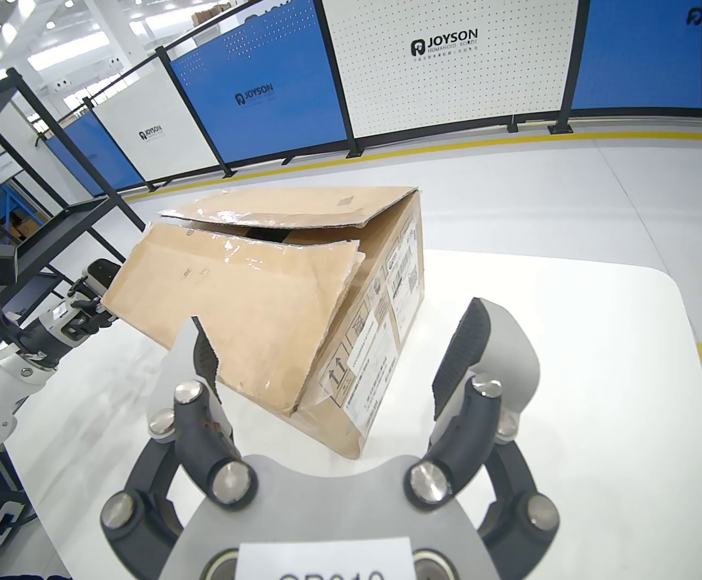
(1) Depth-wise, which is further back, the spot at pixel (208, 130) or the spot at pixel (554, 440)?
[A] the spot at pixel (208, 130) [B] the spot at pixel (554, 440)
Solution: [A]
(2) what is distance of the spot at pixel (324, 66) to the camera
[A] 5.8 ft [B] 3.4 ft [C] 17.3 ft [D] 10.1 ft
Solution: [A]
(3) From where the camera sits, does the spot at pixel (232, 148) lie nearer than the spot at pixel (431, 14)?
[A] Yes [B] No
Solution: [B]
